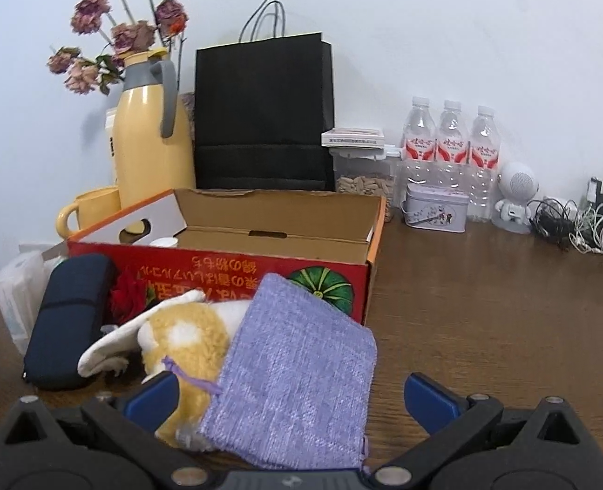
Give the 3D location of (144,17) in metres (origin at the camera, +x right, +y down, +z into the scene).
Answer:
(-0.378, -0.586, 0.661)

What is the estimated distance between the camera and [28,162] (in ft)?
2.982

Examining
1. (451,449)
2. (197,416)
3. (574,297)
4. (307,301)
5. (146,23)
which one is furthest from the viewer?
(146,23)

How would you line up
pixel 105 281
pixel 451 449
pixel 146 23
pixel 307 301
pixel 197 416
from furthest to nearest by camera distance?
1. pixel 146 23
2. pixel 105 281
3. pixel 307 301
4. pixel 197 416
5. pixel 451 449

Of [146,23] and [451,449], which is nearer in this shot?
[451,449]

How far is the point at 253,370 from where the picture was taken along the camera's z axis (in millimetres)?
176

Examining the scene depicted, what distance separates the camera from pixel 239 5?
24.20 inches

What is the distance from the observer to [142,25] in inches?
18.97

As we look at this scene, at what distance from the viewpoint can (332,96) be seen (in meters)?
0.632

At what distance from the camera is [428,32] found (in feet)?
1.819

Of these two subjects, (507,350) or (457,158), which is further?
(457,158)

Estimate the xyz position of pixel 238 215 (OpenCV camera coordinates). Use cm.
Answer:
(-9.4, -4.6, 51.8)

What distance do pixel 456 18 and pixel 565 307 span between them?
55.9 cm

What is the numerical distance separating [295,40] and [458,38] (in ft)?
1.048

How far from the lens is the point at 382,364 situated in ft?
0.822

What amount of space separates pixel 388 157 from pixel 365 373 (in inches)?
15.78

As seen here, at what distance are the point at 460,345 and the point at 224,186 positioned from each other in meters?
0.516

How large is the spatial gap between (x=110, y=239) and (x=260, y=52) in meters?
0.410

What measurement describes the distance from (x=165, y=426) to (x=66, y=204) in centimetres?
105.6

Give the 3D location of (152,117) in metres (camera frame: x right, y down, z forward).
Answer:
(-0.232, -0.209, 0.489)

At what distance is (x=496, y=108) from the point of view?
0.572m

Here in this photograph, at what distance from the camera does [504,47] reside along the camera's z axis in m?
0.519
